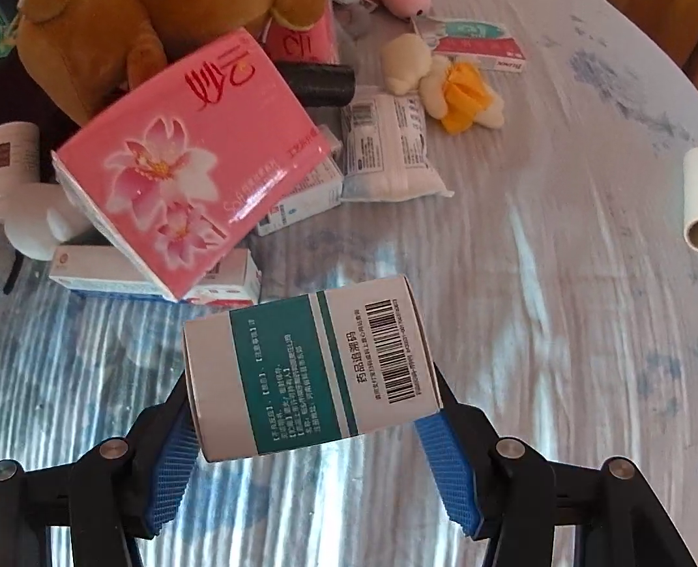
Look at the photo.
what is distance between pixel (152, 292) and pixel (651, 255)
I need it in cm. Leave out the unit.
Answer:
36.9
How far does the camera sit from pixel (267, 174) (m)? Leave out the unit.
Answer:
0.189
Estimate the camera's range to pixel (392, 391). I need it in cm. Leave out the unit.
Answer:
9.4
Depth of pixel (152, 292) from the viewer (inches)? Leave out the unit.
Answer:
8.9
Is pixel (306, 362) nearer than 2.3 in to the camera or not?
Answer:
no
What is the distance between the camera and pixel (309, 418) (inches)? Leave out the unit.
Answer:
3.5
